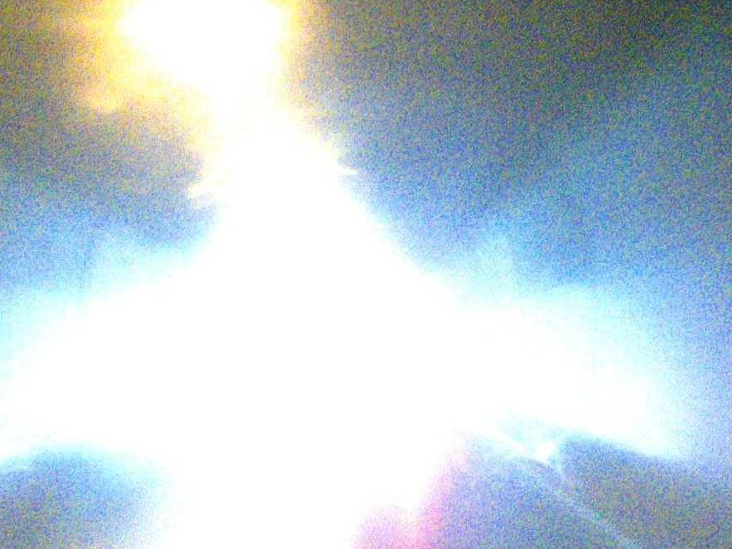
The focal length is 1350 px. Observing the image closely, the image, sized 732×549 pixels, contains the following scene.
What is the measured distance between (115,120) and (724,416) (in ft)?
36.8

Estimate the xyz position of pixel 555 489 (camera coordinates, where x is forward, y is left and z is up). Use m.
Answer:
(15.11, -2.13, -2.30)

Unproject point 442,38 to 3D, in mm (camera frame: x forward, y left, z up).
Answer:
(16192, -912, 2660)

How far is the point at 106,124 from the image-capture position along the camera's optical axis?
21.6 metres

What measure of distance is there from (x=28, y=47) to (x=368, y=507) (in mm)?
12121

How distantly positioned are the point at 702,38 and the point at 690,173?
7.15 ft

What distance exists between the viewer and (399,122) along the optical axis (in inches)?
850

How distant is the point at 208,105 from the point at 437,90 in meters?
3.62

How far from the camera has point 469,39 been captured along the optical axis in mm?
16317

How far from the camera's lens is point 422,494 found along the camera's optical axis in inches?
1003

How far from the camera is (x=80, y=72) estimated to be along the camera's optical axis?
1781 cm

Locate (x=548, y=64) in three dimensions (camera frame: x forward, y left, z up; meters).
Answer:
(17.67, -2.38, 2.60)

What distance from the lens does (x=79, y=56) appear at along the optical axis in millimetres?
16824

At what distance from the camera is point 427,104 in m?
21.4

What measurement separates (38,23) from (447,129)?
8.09m

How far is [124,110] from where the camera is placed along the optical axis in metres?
21.5

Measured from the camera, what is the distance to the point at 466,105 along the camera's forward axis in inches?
851

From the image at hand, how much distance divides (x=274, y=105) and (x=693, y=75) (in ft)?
25.8
